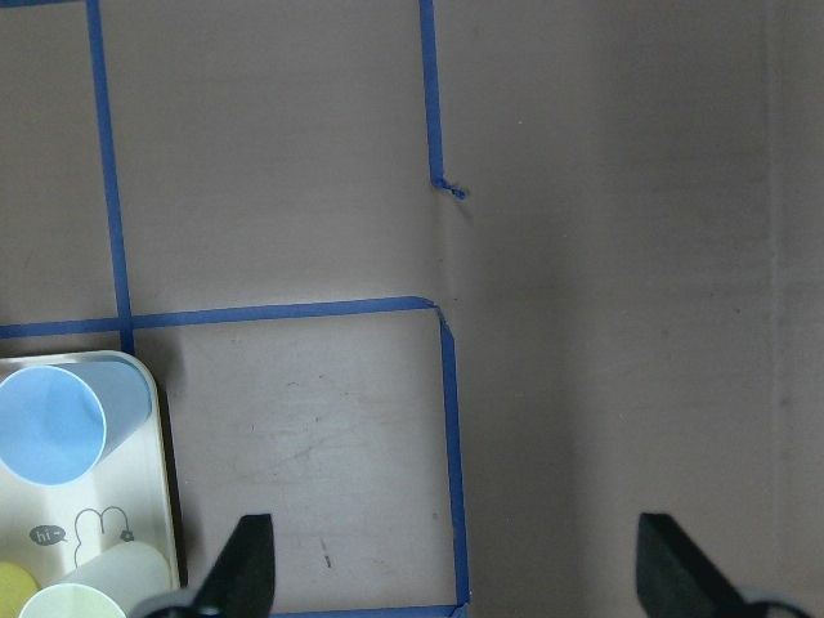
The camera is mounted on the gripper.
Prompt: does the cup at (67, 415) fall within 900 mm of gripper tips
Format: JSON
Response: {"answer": true}

